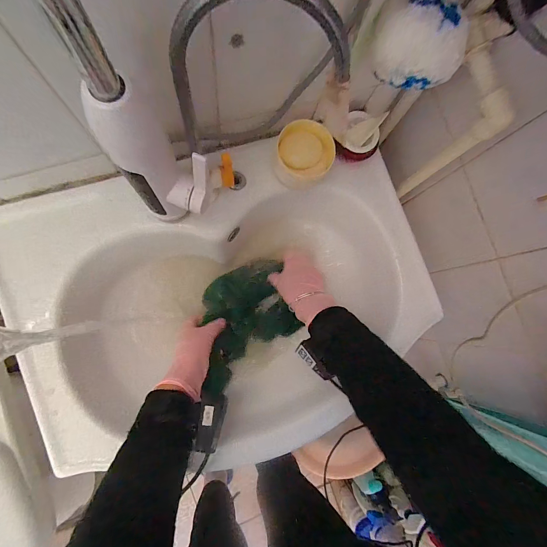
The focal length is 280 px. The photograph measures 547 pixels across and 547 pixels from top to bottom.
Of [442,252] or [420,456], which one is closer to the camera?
[420,456]

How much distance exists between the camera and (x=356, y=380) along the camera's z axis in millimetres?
359

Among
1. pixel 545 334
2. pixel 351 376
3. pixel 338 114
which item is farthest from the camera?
pixel 545 334

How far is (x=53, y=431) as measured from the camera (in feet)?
1.160

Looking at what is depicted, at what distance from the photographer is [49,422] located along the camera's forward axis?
353 millimetres

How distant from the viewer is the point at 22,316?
375 millimetres

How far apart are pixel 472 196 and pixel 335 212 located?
21.0 cm

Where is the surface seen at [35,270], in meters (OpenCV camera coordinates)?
(-0.321, -0.002, 0.385)

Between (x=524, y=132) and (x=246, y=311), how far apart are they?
0.465 meters

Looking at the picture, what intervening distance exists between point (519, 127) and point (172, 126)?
0.401 meters

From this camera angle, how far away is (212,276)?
1.770 ft

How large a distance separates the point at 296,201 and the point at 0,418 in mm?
837

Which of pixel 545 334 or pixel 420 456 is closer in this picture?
pixel 420 456

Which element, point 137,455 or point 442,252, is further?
point 442,252

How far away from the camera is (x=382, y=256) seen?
49.5 cm

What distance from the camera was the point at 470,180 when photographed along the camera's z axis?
1.451 feet

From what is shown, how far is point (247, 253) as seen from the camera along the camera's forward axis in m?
0.548

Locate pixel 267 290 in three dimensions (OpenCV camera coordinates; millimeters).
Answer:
(-11, 34, 554)

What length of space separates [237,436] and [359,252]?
374 mm

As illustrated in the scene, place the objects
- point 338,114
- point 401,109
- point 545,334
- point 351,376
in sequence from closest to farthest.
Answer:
point 338,114, point 351,376, point 545,334, point 401,109

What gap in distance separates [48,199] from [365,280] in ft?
1.652

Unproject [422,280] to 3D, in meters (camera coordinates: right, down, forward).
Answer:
(0.248, 0.014, 0.474)

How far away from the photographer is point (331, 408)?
469 mm
